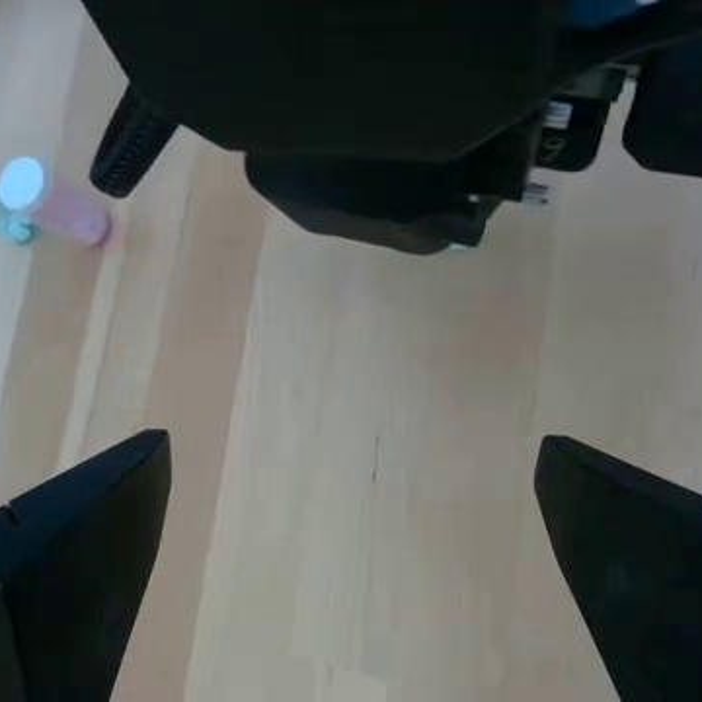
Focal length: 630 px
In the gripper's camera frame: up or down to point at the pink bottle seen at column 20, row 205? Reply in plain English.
Up, in its own frame.

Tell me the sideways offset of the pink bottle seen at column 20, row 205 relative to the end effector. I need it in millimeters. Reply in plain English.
143 millimeters to the left.

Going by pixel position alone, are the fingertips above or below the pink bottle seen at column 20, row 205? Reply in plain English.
The fingertips appear below the pink bottle seen at column 20, row 205 in the picture.

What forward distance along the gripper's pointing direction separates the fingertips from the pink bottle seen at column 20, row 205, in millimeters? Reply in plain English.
Something like 208 millimeters.

